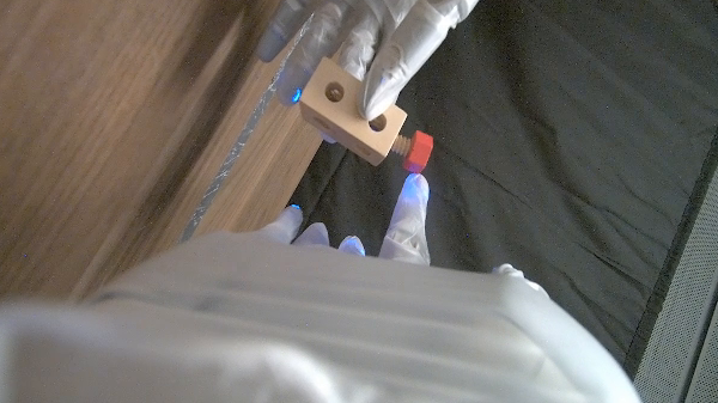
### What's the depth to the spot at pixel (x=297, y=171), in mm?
511

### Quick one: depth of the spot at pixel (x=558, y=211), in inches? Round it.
23

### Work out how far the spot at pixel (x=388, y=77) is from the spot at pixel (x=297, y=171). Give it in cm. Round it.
38

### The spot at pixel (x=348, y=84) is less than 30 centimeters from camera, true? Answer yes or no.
yes

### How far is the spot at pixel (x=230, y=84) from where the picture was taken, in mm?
244

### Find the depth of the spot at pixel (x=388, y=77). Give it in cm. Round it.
15

